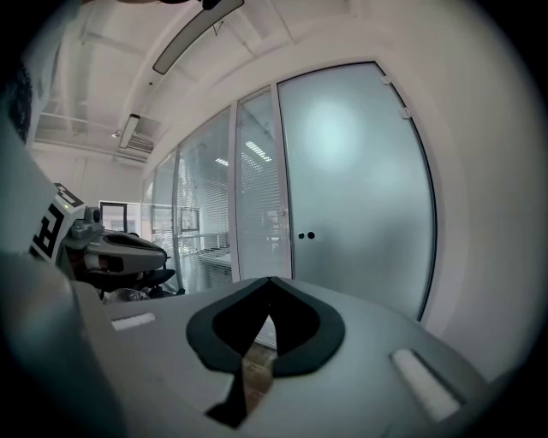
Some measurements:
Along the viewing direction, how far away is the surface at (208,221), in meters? Looks like 1.054 meters.
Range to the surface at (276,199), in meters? 0.781 meters.
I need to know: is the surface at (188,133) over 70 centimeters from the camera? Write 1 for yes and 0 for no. 1
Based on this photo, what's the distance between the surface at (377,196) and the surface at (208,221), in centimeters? Just about 121.5 centimeters.
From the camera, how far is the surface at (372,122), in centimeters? Close to 54.5 centimeters.
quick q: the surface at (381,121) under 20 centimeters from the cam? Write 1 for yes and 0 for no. 0
